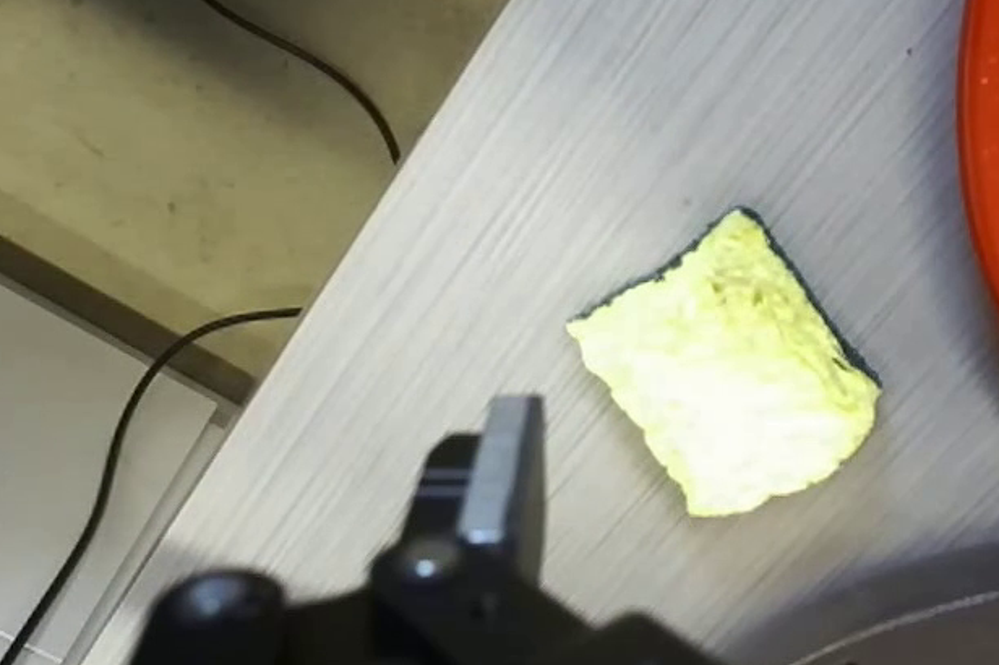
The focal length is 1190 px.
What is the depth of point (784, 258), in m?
0.281
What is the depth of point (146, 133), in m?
1.241
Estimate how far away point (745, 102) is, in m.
0.270
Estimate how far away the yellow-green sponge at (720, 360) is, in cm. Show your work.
Real size: about 6.5 cm
Edges: (658, 271), (810, 487)
Apparent size = sqrt((810 - 658)^2 + (487 - 271)^2) = 264 px
Distance from the camera = focal length * real size / apparent size = 1190 * 6.5 / 264 = 29.3 cm
